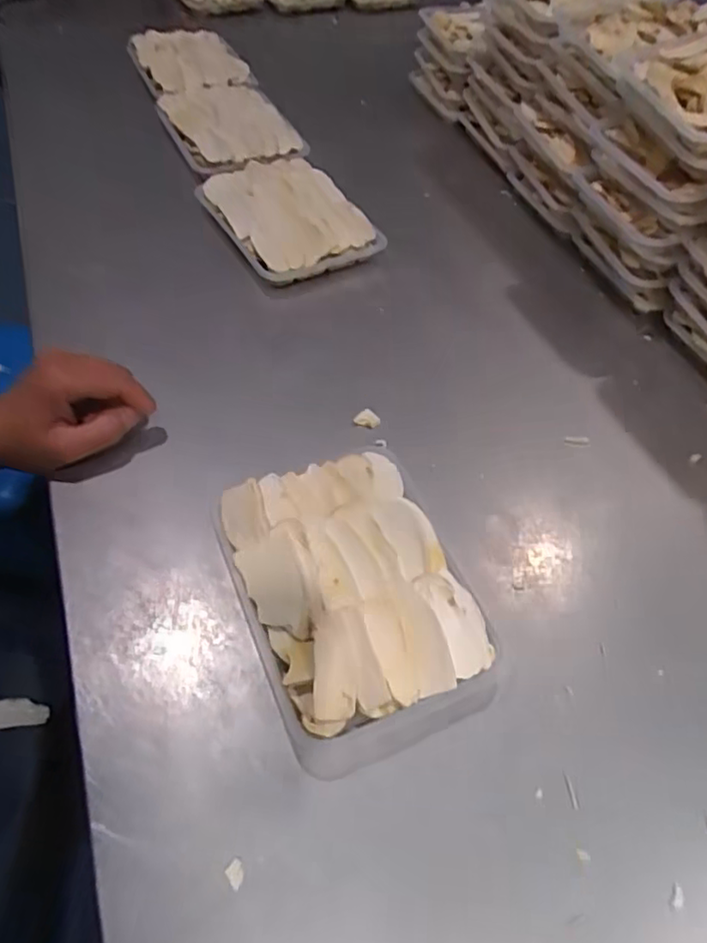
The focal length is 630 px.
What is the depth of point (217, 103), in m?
0.756
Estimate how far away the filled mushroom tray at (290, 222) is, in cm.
63.4
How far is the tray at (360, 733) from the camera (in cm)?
38.7
